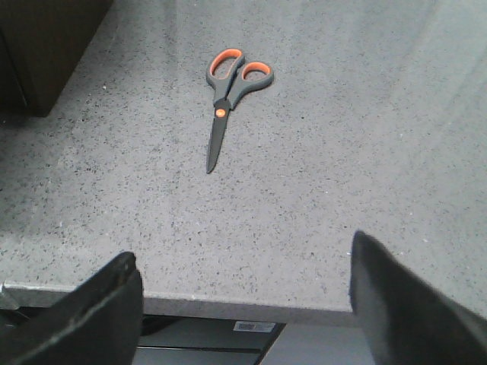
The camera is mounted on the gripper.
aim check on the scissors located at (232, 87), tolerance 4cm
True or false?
True
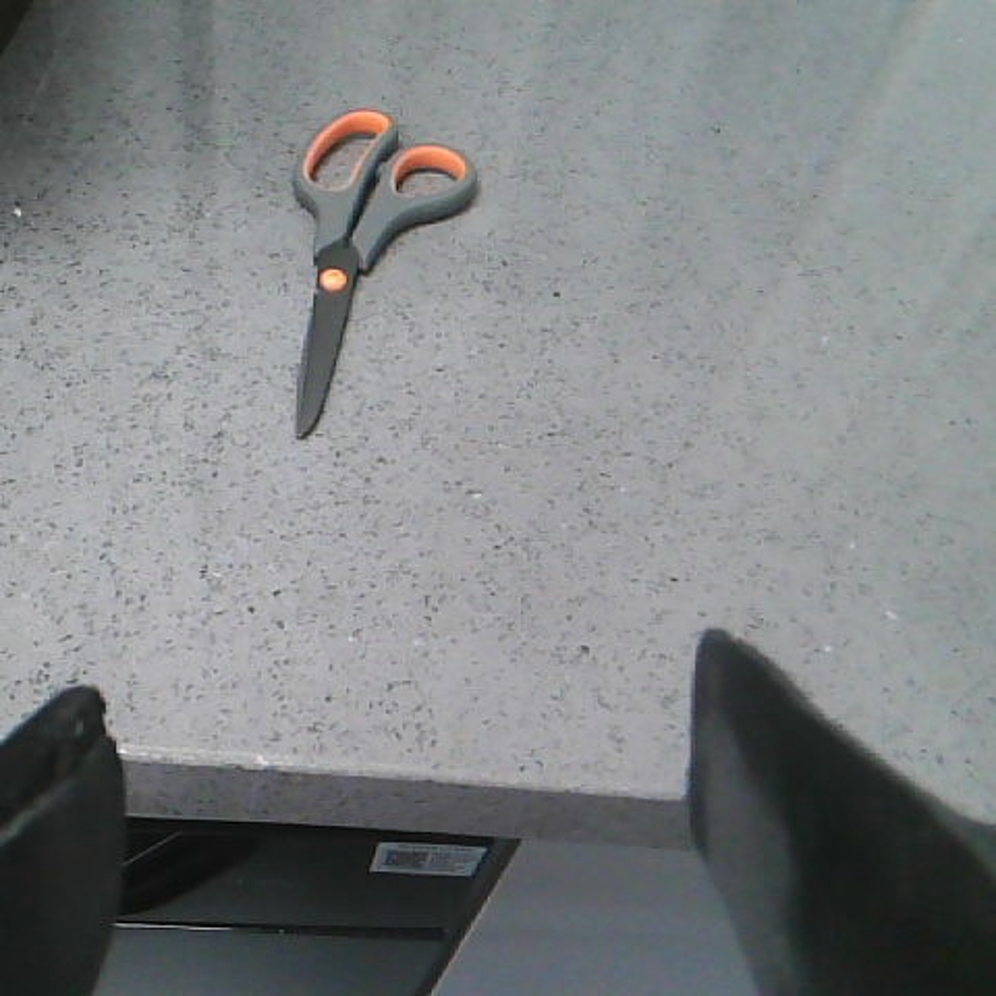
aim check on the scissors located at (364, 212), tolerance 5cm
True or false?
True
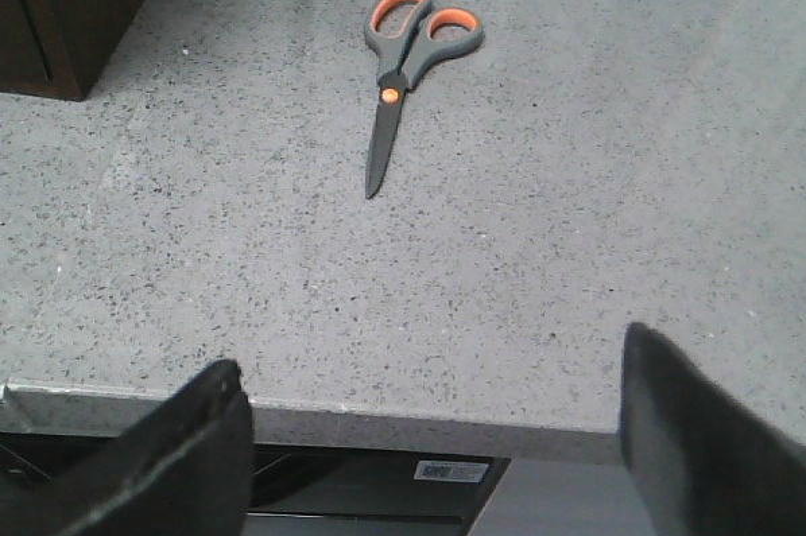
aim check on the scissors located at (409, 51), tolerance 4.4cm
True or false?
True
